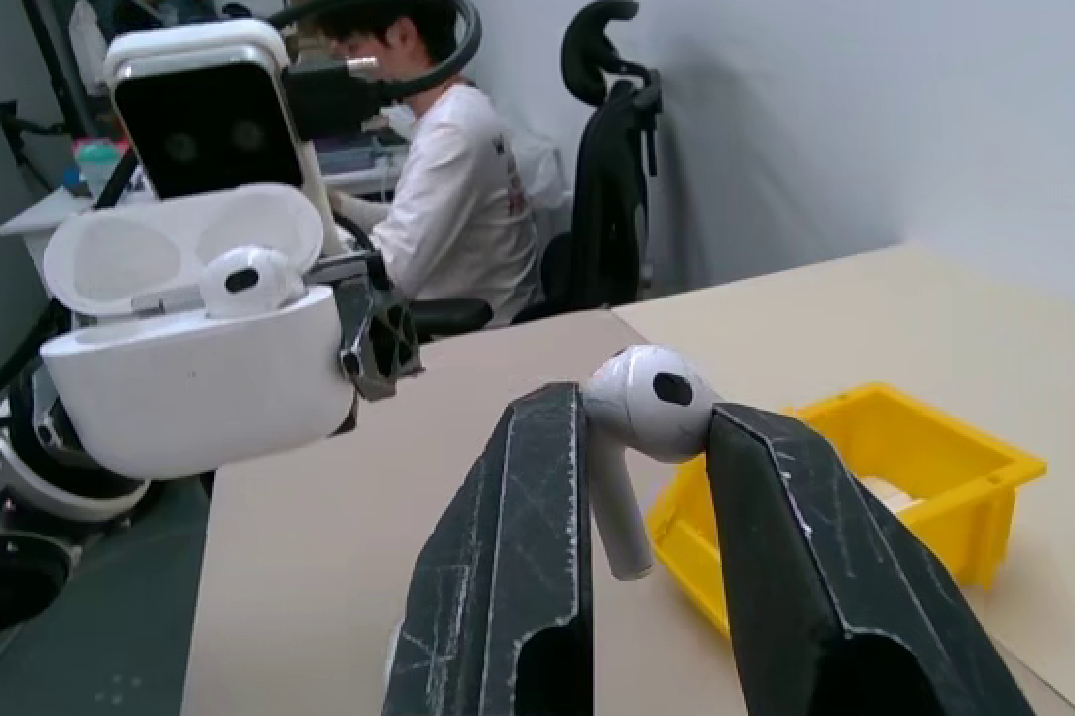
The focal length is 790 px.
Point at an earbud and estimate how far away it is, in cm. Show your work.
Position in the image: (252, 280)
Edge pixels: (203, 296), (292, 266)
Span in the image = √((292 − 203)² + (296 − 266)²) = 94 px
True span ≈ 1.9 cm
Distance from the camera = focal length × true span / span in the image = 790 × 1.9 / 94 = 16.0 cm
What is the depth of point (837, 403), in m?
0.455
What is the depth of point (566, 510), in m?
0.067
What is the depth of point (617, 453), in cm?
10.5
